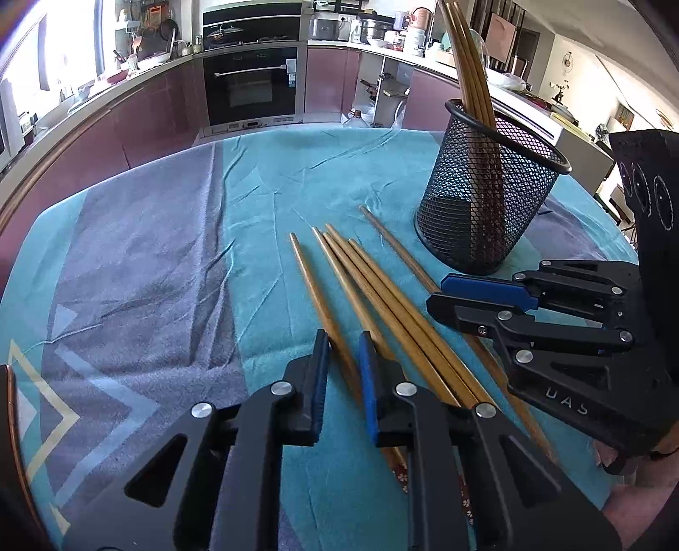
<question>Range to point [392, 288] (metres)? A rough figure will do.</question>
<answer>About 0.15 metres</answer>
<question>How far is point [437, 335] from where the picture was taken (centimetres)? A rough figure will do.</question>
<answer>About 13 centimetres</answer>
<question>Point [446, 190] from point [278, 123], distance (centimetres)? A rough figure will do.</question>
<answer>About 229 centimetres</answer>
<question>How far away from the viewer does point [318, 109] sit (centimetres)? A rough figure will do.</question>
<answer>About 195 centimetres</answer>
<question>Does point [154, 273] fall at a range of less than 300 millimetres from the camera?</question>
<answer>Yep</answer>
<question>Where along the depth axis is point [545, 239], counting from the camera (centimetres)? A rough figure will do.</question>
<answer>About 21 centimetres</answer>
